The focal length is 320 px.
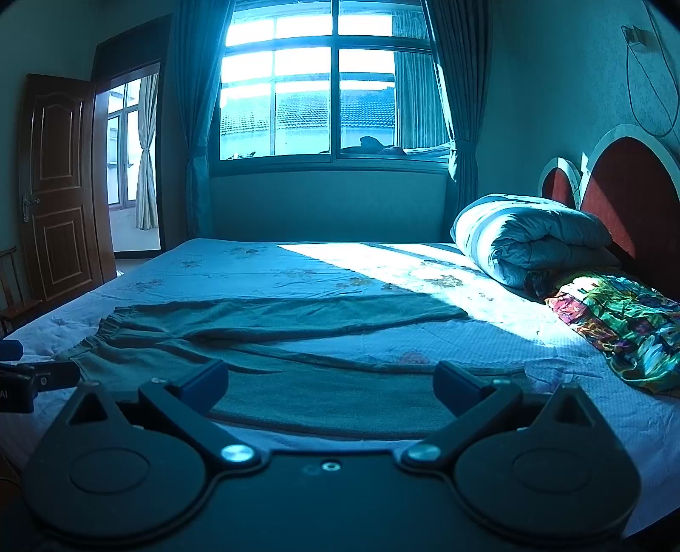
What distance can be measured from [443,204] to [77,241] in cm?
274.0

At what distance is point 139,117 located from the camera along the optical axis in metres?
3.043

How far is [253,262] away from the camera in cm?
118.0

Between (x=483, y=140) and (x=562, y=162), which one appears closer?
(x=562, y=162)

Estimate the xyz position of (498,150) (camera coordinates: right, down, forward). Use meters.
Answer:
(1.063, -0.903, 1.690)

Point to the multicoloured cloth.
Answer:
(625, 319)

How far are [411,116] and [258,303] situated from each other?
2.046 meters

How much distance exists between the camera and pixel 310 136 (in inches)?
80.26

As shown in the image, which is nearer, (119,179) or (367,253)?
(367,253)

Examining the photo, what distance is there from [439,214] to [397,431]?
1.819 meters

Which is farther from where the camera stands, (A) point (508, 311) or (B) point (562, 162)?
(B) point (562, 162)

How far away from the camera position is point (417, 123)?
210.8 centimetres

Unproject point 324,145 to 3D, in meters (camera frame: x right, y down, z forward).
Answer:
(-0.063, -1.013, 2.041)

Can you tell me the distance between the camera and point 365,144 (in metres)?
2.211

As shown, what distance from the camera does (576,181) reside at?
1058 mm

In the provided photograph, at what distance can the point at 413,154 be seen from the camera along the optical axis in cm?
206.1

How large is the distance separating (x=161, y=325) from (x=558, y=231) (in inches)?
45.64

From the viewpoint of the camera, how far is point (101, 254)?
2.162 m
